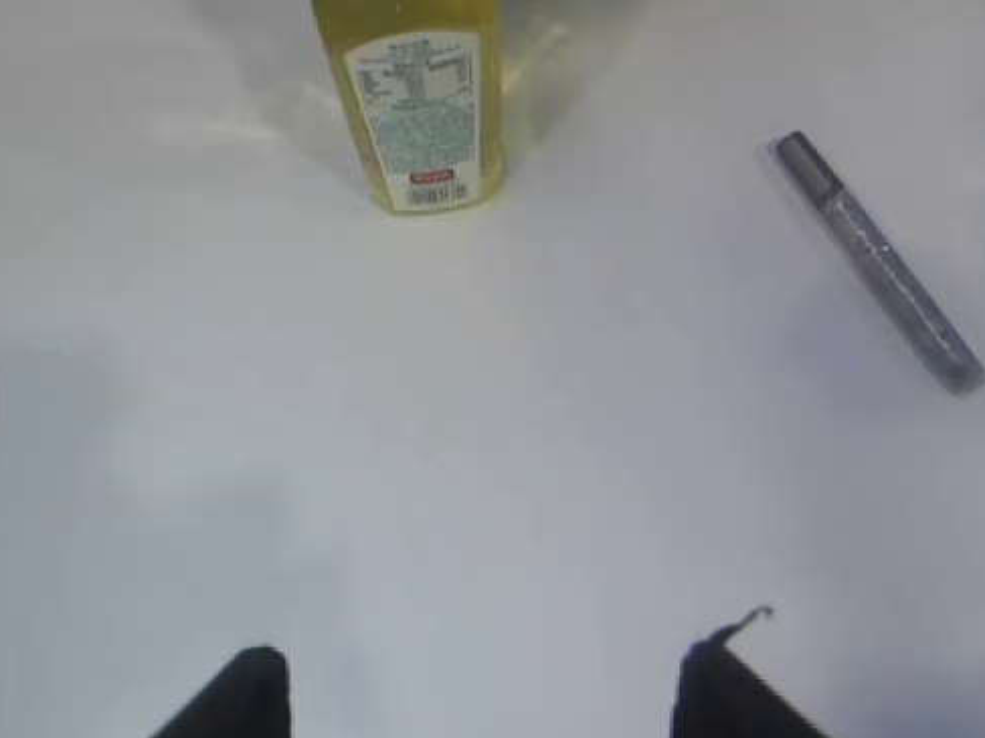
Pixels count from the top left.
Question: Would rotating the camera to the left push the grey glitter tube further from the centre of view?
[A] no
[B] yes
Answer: B

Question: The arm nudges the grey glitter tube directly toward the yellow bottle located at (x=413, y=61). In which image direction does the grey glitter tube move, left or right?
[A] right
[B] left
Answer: B

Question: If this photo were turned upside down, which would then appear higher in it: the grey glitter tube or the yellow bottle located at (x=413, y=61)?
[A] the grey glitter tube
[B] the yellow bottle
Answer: A

